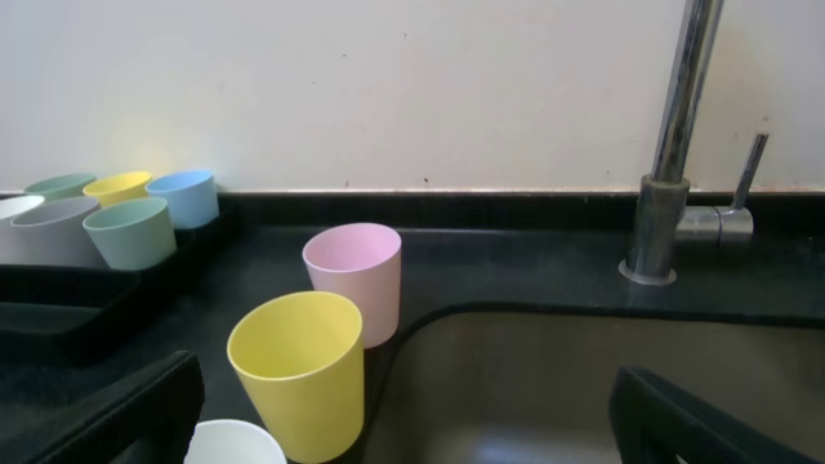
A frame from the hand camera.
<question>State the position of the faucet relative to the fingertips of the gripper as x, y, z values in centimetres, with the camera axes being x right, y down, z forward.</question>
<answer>(22.1, -4.1, 26.1)</answer>
